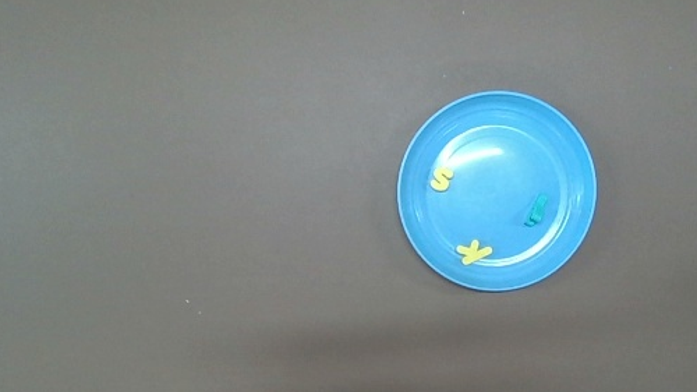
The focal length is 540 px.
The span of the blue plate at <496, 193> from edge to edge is 197 millimetres.
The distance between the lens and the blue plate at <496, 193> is 555 millimetres.
